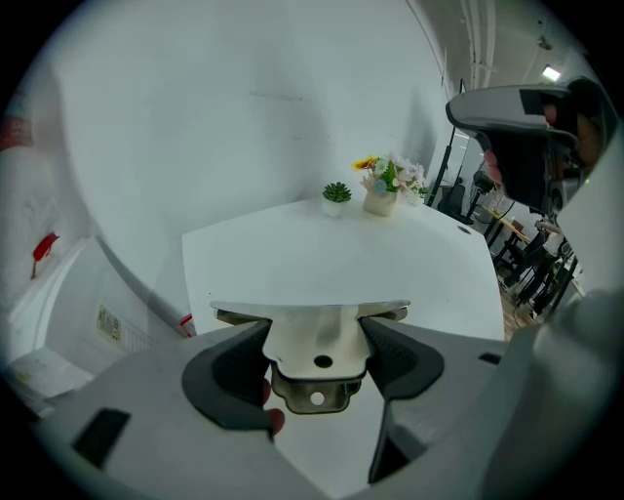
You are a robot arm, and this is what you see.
Query: Compare the spot at 315,204 with the spot at 419,158: which one is closer to the camera?
Result: The spot at 315,204
Query: Quick one: the spot at 391,187 nearer the lens than the spot at 377,283?
Result: No
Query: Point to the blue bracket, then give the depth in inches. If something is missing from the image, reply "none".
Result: none
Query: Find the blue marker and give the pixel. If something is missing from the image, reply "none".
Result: none
